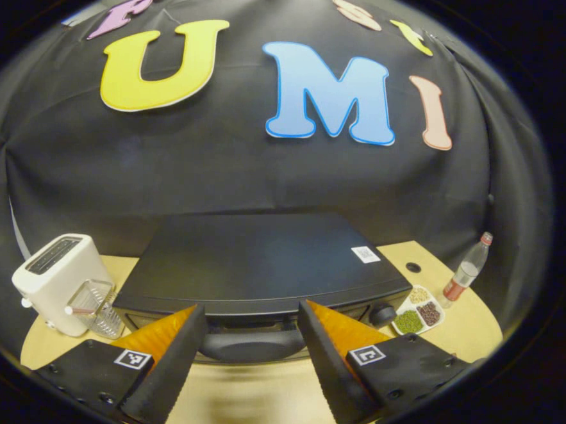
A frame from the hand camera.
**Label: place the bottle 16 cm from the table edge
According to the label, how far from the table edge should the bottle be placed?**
16 cm

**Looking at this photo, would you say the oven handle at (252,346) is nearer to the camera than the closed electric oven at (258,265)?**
yes

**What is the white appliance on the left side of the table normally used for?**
It looks like a toaster, which is used for browning slices of bread.

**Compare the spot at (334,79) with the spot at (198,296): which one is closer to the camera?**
the spot at (198,296)

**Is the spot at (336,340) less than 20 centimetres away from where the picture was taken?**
yes

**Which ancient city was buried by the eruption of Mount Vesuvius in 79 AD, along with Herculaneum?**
Pompeii

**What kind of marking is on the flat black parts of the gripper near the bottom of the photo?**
Each one has a square black-and-white marker that looks like a printed code.

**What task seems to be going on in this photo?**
The gripper seems to be reaching toward the front of the black appliance, perhaps to open it.

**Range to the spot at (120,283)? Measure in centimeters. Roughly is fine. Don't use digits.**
thirty-six centimetres

